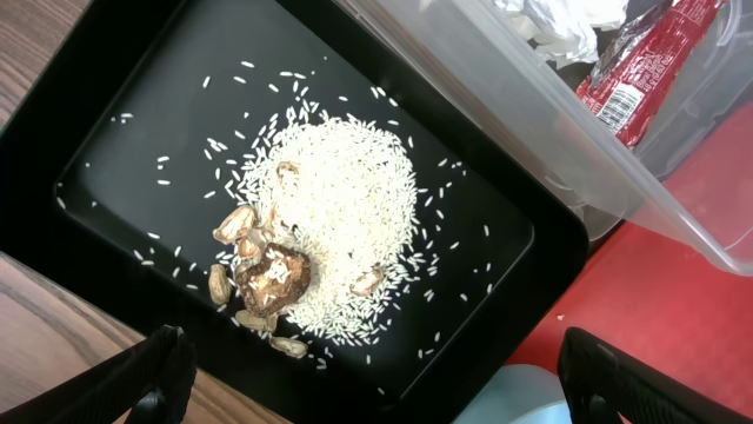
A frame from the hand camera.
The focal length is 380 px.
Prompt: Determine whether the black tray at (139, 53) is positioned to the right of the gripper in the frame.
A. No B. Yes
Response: A. No

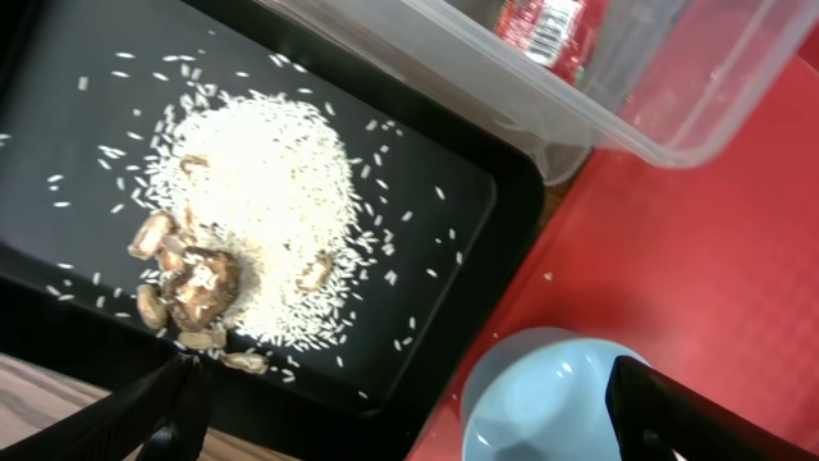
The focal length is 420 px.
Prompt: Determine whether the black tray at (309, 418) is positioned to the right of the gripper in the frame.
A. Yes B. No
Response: B. No

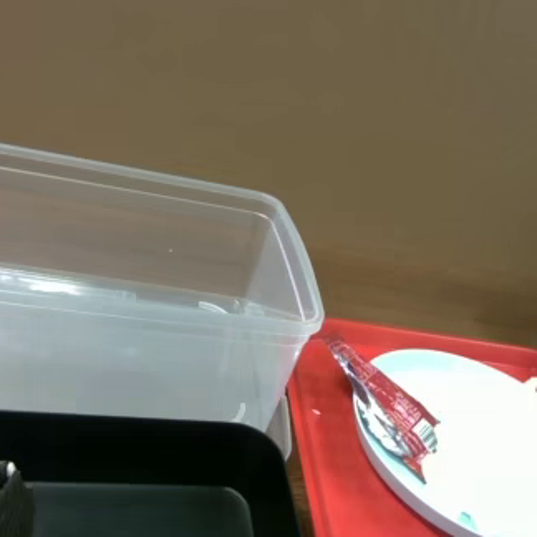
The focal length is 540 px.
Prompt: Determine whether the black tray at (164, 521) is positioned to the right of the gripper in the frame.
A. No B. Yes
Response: A. No

